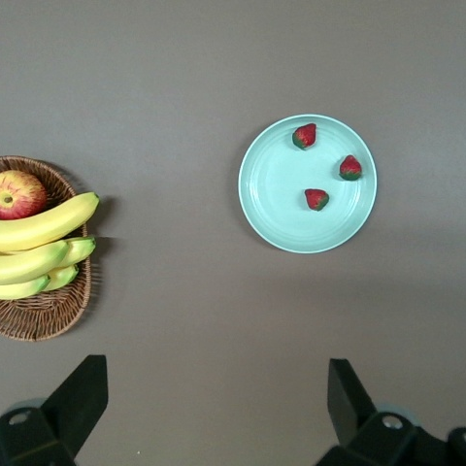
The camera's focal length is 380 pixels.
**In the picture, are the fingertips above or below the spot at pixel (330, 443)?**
above

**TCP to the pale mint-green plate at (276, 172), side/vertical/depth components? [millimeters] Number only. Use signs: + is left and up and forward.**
-60, 123, 408

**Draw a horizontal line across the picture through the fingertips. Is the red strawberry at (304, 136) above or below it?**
above

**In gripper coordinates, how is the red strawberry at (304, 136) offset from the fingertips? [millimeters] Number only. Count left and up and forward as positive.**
-97, 171, 378

